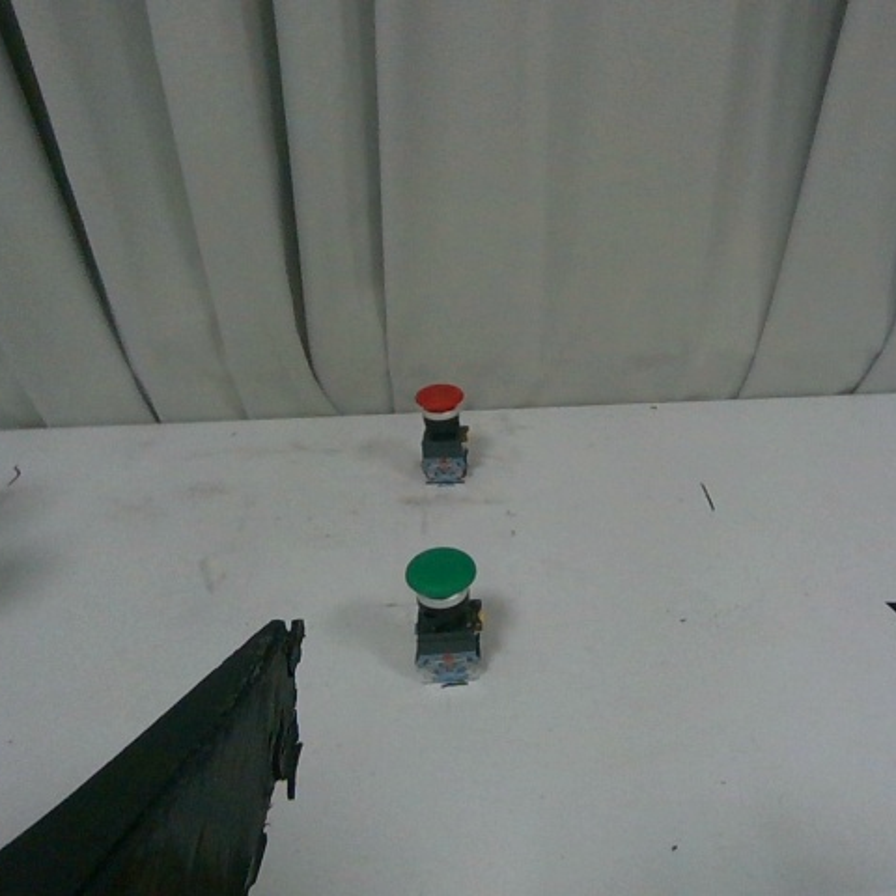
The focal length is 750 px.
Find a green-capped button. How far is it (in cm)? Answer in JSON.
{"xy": [441, 574], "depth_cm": 40.6}
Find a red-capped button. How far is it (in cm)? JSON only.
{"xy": [441, 396], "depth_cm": 58.3}
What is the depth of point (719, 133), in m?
0.563
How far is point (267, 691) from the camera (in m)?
0.089
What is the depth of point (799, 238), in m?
0.609
